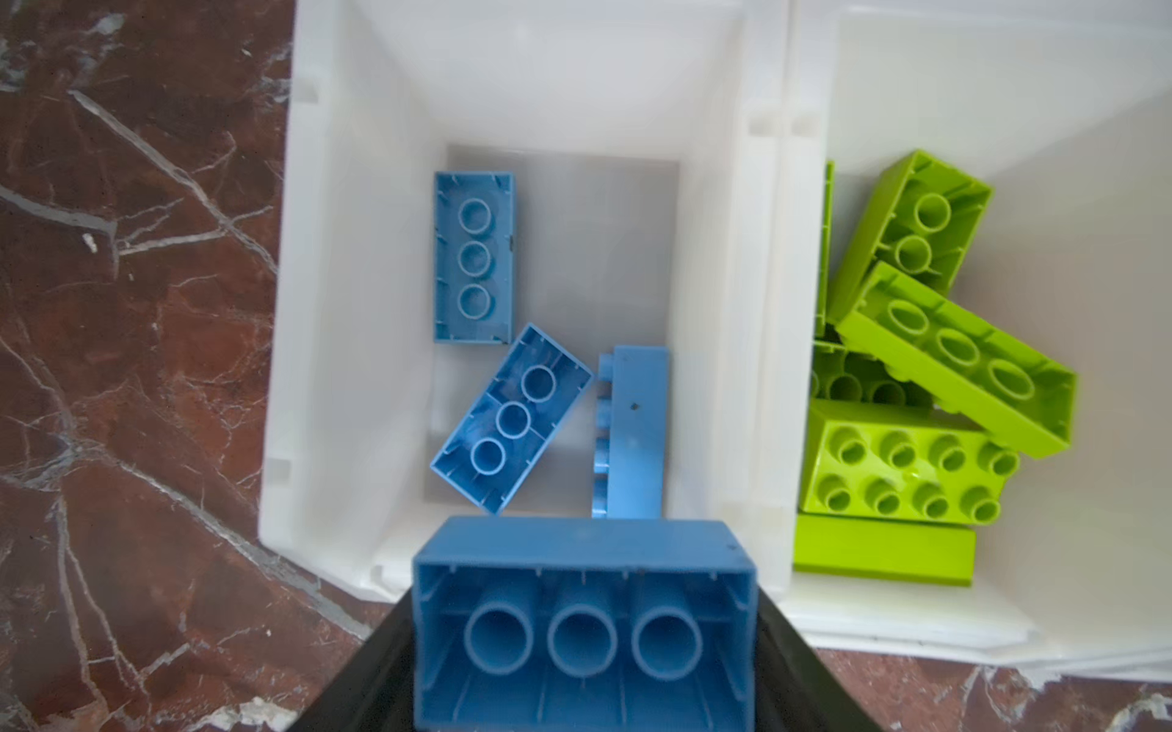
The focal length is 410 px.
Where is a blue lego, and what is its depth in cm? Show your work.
Position in the image: (473, 196)
Opposite edges: (435, 257), (512, 258)
Size in pixels = √((512 - 435)² + (258 - 257)²) = 77 px
True size ≈ 3.2 cm
Depth = focal length · true size / size in pixels = 410 · 3.2 / 77 = 17.0 cm
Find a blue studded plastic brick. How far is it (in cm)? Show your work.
Position in the image: (583, 623)
Opposite edges: (415, 622), (754, 628)
Size in pixels = √((754 - 415)² + (628 - 622)²) = 339 px
True size ≈ 6.4 cm
Depth = focal length · true size / size in pixels = 410 · 6.4 / 339 = 7.7 cm
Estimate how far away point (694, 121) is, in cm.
14.0
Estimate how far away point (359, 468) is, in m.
0.125
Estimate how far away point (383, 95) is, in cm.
12.1
